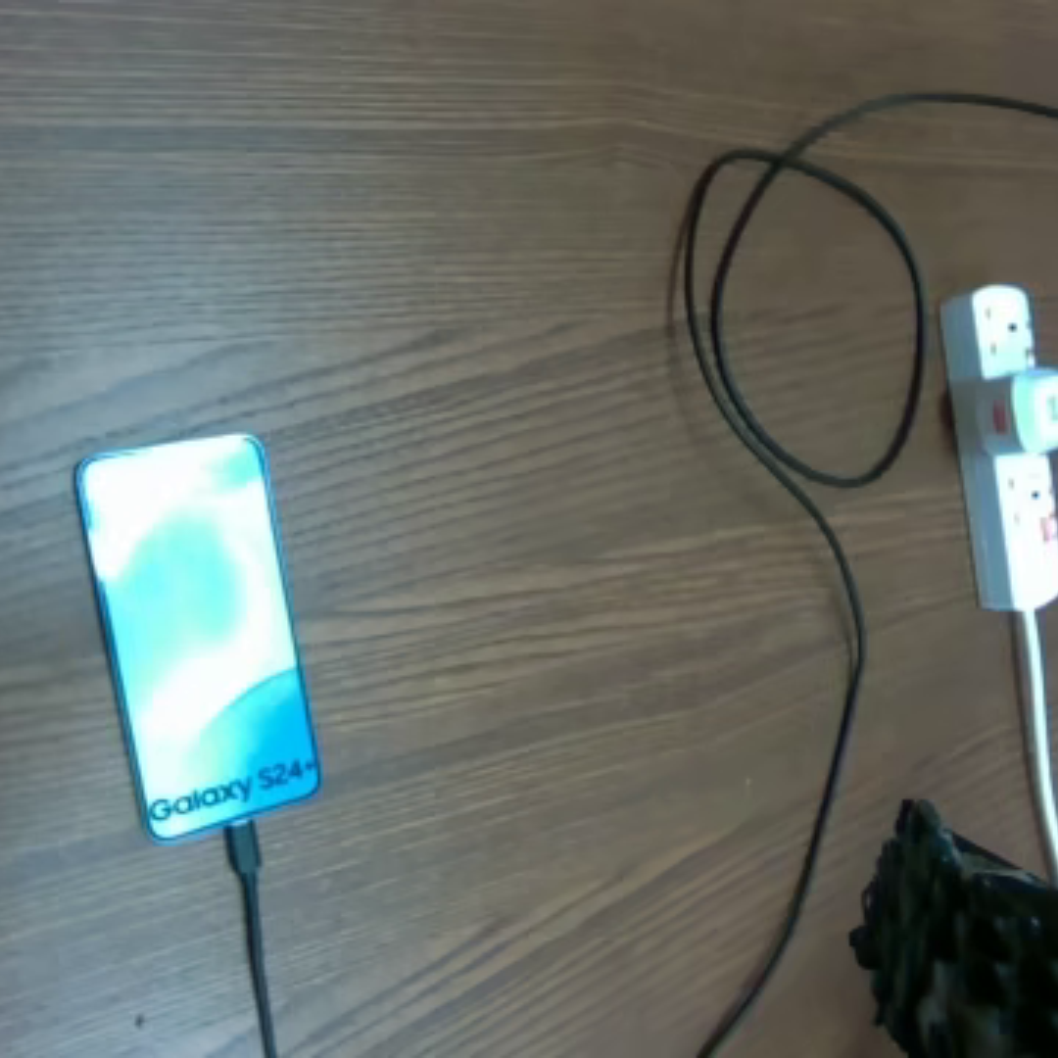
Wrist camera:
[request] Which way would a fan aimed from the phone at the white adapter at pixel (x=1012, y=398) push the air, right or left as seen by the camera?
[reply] right
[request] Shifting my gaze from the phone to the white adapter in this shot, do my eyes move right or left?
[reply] right
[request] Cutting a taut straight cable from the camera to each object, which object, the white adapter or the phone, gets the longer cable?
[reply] the white adapter
